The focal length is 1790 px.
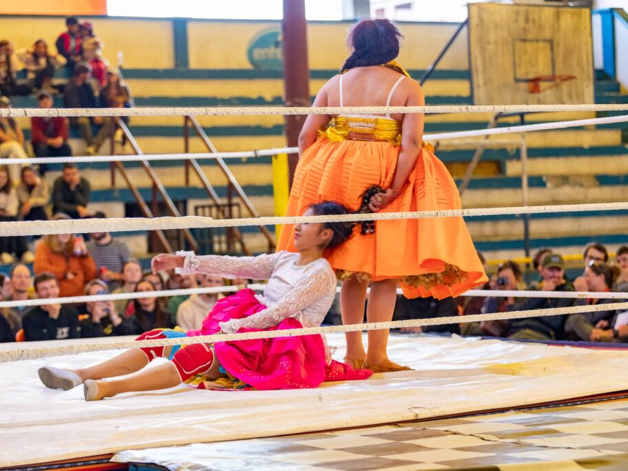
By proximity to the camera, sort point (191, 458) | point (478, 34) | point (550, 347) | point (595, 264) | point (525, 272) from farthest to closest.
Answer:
1. point (478, 34)
2. point (525, 272)
3. point (595, 264)
4. point (550, 347)
5. point (191, 458)

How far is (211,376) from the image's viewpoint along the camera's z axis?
4.85 metres

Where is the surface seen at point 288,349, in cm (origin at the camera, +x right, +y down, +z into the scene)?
(-7, 30, 470)

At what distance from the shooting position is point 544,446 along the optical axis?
3.35 m

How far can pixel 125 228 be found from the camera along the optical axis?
3538mm

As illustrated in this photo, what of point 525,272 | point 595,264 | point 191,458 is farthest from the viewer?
point 525,272

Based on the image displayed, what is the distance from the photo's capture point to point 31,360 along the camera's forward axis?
6.17 metres

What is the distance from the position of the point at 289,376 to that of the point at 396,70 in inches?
39.6

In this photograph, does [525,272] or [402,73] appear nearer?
[402,73]

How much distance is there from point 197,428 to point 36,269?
6313 millimetres

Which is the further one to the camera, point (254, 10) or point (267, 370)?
point (254, 10)

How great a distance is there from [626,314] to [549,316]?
0.35 m

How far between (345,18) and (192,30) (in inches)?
62.9

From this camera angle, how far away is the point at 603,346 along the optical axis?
19.6ft

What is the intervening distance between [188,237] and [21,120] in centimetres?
218

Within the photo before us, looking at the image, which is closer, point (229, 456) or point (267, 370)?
point (229, 456)

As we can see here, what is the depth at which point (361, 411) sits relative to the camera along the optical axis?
4.03m

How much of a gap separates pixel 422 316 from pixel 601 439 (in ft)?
15.7

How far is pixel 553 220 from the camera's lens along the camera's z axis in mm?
16215

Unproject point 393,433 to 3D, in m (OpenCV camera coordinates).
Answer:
(0.17, 0.41, 3.74)

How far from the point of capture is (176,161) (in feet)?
48.7

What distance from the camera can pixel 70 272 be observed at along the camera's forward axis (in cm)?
999

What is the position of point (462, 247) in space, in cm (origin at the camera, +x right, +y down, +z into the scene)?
(42, 3, 510)
